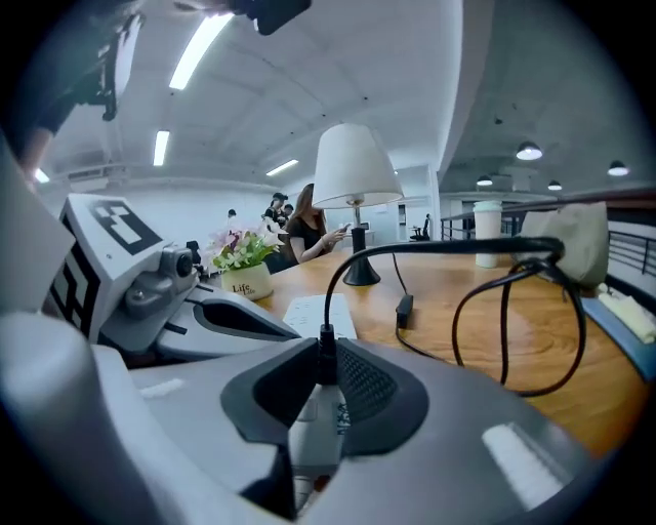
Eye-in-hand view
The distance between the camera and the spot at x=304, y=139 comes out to 3.59 metres.
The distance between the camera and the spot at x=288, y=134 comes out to 3.31 metres.
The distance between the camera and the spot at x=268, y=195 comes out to 5.27 metres.
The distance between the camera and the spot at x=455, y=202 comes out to 4.31 metres.
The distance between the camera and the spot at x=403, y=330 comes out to 0.18 metres.
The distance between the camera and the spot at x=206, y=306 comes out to 0.10 metres.
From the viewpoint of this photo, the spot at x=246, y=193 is 4.67 metres away.
